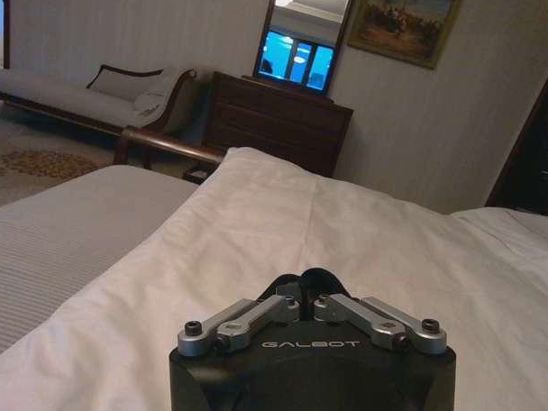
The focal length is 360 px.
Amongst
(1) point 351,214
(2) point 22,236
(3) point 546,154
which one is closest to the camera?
(2) point 22,236

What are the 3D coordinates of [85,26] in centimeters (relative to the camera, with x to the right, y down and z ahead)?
(-166.7, -158.1, 316.1)

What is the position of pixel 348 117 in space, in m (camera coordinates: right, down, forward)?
(0.575, -0.682, 2.749)

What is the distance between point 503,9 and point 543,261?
270.8 centimetres

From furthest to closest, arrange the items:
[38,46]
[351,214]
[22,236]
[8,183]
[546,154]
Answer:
[38,46] > [546,154] > [8,183] > [351,214] > [22,236]

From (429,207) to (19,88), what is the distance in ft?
11.814

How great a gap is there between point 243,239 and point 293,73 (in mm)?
2685

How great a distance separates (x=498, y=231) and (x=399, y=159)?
207.3cm

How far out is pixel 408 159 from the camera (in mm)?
3255

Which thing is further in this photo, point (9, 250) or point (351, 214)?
point (351, 214)

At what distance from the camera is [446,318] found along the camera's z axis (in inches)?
24.90

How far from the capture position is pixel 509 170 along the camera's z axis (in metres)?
3.059

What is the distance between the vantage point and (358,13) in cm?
292.7

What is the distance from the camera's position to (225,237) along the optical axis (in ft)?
2.361

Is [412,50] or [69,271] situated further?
[412,50]

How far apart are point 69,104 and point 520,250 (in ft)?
9.847

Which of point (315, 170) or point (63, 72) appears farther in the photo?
point (63, 72)

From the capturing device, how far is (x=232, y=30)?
3.063 m

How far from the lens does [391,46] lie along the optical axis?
2.982 m

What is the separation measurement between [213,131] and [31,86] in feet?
4.628

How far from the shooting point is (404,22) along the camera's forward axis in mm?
2918

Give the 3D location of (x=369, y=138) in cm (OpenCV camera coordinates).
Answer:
(86.7, -61.4, 323.3)

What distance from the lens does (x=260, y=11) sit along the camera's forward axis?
2.996 m
